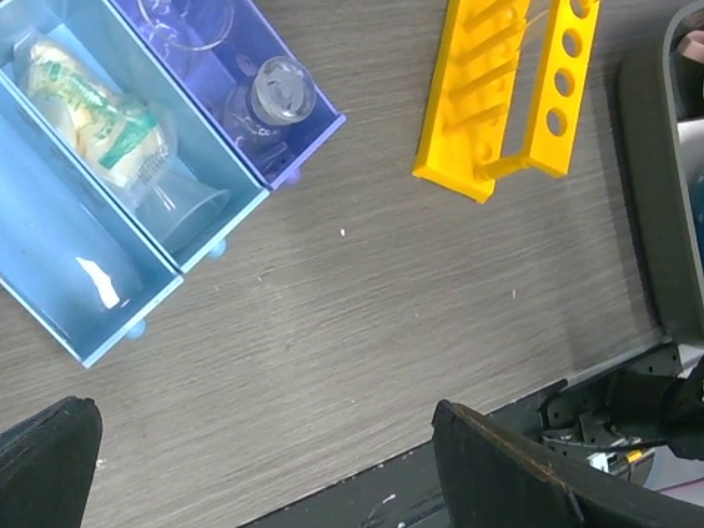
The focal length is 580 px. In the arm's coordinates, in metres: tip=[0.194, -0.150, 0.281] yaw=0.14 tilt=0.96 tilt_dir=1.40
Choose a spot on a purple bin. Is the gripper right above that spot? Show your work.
Purple bin: at (209, 74)
Spot straight below the gripper: (115, 370)
Gap right in the picture: about 0.059 m
Gap up in the picture: about 0.204 m
Picture right, in the arm's axes = (cos(yaw), sin(yaw)) = (cos(0.14), sin(0.14)) = (0.990, 0.140)
Picture up, in the arm's axes = (-sin(yaw), cos(yaw)) = (-0.140, 0.990)
Move = gap right * picture right + gap up * picture up = 0.059 * (0.990, 0.140) + 0.204 * (-0.140, 0.990) = (0.030, 0.210) m
New position = tip + move = (0.194, -0.150) + (0.030, 0.210) = (0.224, 0.060) m
Length of the move = sqrt(0.030^2 + 0.210^2) = 0.212 m
Lined up (within 0.02 m)? 0.212 >= 0.02, so no
